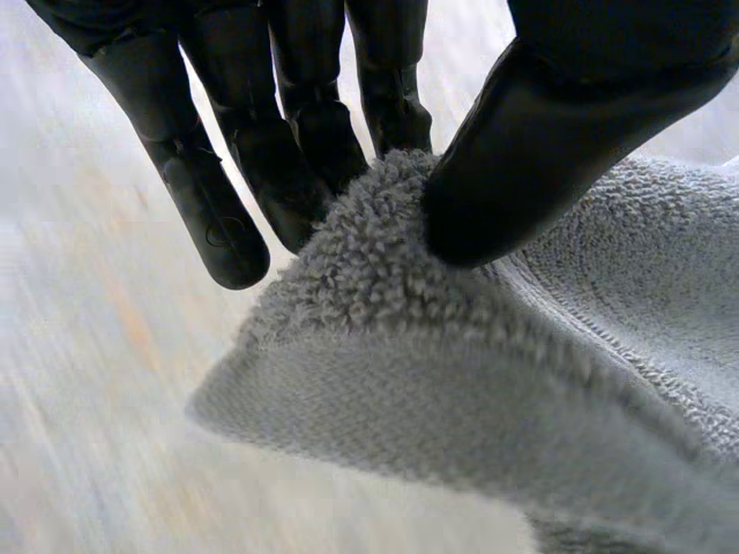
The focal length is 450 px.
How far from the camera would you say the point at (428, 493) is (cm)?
47.3cm
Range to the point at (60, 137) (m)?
0.513m
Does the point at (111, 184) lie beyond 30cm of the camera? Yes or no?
yes
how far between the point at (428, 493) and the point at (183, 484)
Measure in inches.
9.8in
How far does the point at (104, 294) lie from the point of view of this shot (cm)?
47.7cm
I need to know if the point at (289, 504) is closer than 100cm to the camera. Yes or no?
yes
